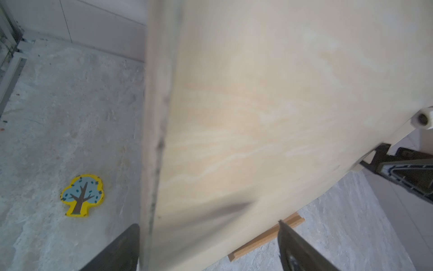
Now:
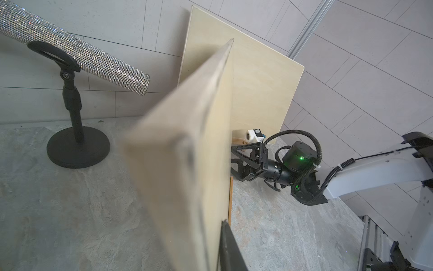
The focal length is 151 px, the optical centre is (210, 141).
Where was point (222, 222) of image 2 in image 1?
moved
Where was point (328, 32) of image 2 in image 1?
out of view
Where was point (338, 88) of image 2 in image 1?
out of view
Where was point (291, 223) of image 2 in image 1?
[347, 263]
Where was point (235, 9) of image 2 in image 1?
out of view
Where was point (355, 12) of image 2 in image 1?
out of view
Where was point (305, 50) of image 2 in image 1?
out of view
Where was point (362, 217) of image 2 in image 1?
out of view
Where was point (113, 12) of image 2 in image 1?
out of view
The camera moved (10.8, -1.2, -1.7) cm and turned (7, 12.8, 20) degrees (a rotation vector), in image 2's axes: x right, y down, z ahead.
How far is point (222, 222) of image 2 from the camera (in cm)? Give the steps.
Same point in image 1: it moved, so can't triangulate
Estimated depth ≈ 9.0 cm
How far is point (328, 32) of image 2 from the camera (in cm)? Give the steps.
Same point in image 1: out of view, so can't triangulate
Estimated depth ≈ 66.7 cm
